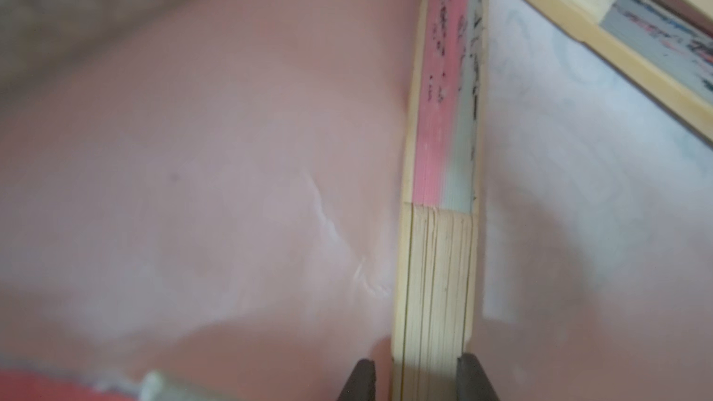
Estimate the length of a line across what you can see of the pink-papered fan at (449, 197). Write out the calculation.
True span ≈ 2.6 cm
Edges: (401, 195), (478, 199)
Span in the image = √((478 - 401)² + (199 - 195)²) = 77 px
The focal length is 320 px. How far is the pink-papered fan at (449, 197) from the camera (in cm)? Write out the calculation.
Depth = focal length × true span / span in the image = 320 × 2.6 / 77 = 10.8 cm
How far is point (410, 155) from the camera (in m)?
0.105
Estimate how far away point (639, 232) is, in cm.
12.0
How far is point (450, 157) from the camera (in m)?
0.107
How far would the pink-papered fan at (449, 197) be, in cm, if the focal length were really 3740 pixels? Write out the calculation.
Depth = focal length × true span / span in the image = 3740 × 2.6 / 77 = 126.3 cm
